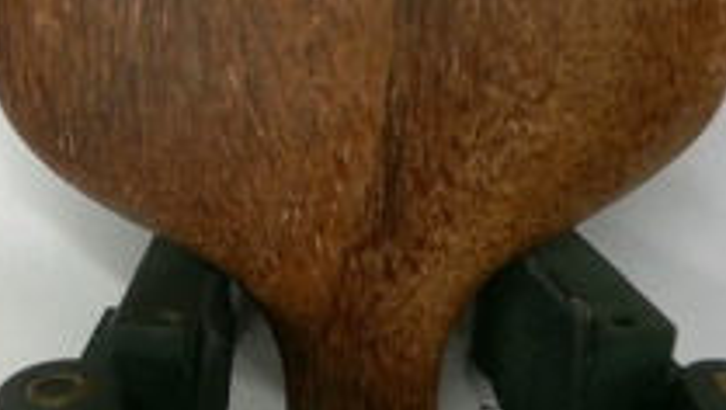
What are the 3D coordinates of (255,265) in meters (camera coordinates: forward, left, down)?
(0.067, 0.010, 0.005)

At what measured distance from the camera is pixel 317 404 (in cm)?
7.0

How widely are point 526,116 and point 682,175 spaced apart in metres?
0.054

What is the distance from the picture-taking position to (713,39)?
0.218 ft

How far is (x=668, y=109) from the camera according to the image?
0.067 metres

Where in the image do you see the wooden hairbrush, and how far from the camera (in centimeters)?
[359,64], 6.3 centimeters

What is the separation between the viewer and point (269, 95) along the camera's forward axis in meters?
0.064

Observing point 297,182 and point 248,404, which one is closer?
point 297,182

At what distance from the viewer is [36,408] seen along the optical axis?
2.32 inches

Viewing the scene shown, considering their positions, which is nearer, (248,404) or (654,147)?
(654,147)

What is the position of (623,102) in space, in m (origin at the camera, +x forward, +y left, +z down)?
(0.066, -0.022, -0.009)

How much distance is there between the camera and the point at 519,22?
0.206ft

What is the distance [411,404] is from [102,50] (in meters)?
0.042

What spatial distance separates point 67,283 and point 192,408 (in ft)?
0.165

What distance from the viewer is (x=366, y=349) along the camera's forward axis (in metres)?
0.068

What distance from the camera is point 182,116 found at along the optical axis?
65 mm
